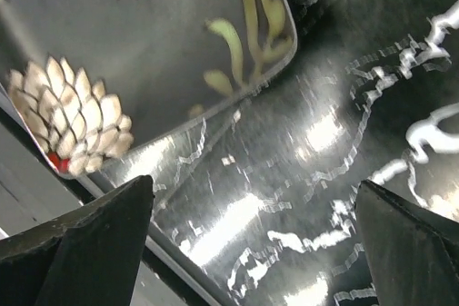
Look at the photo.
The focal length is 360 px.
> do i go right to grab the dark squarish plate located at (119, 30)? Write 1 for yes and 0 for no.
0
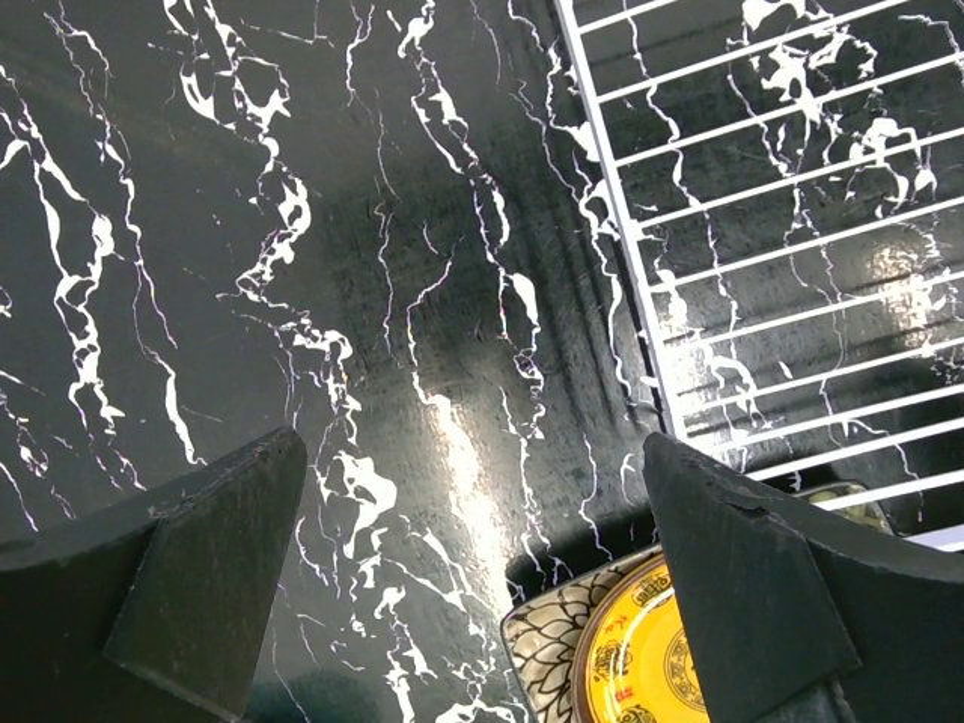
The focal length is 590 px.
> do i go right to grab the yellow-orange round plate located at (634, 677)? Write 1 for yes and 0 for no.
1
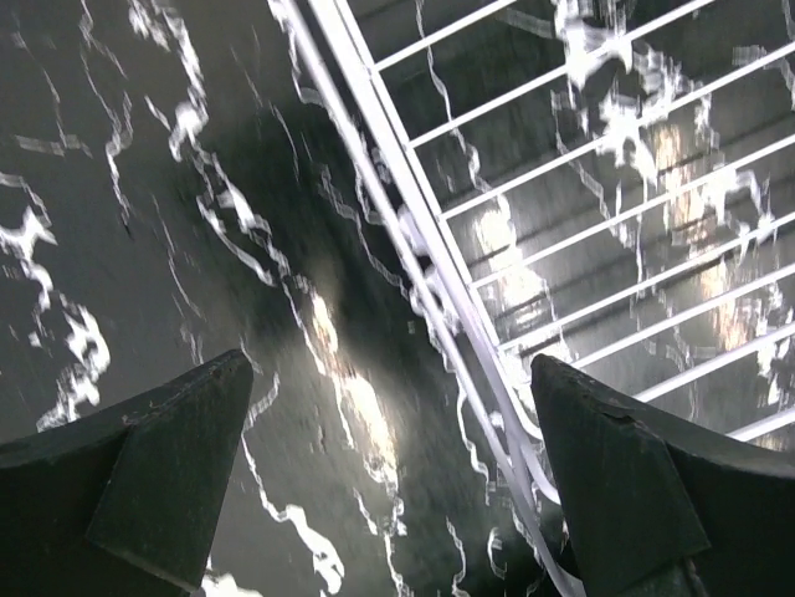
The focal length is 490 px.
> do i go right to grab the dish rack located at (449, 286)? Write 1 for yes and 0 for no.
1
